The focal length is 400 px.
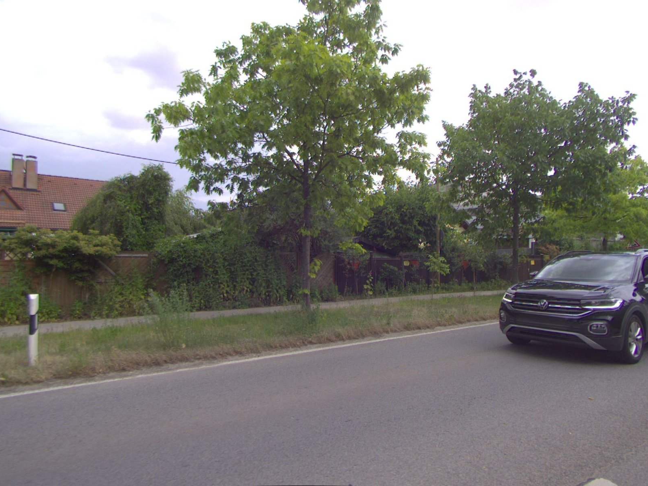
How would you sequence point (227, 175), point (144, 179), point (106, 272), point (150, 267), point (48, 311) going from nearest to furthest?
point (227, 175)
point (48, 311)
point (106, 272)
point (150, 267)
point (144, 179)

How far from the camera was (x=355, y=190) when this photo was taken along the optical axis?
12.0 meters

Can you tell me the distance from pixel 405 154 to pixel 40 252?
10.3m

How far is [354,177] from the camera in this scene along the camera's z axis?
10.8 m

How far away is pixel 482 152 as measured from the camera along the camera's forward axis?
41.4 ft

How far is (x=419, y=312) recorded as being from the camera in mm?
9194

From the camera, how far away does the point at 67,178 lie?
31.5 meters

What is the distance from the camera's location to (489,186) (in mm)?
15694

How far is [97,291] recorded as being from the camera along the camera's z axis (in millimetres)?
11890

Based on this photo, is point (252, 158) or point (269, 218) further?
point (269, 218)

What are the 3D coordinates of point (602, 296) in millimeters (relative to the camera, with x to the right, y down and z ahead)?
(4147, 769, 6138)

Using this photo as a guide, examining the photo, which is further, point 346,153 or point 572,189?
point 572,189

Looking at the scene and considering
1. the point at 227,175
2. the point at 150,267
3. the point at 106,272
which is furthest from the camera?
the point at 150,267

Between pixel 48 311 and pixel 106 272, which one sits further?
pixel 106 272

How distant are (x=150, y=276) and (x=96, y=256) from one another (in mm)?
1722

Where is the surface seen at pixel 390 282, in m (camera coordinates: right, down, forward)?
(3.09, 1.78, 18.89)

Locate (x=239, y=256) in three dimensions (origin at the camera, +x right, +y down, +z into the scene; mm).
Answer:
(-3094, 488, 14495)

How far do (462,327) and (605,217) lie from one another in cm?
1496

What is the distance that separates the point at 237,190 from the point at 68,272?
5665mm

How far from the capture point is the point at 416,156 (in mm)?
9339

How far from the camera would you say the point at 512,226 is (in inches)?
590

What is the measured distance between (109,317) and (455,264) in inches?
642

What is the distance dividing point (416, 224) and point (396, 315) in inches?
492
